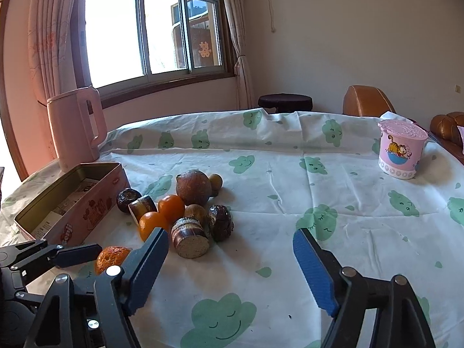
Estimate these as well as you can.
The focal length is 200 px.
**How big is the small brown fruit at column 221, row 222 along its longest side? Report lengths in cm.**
3.7 cm

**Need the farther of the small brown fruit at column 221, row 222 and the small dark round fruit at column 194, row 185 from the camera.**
the small dark round fruit

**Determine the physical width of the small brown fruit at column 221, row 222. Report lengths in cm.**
2.3 cm

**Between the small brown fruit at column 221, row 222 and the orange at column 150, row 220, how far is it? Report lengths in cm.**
7.7 cm

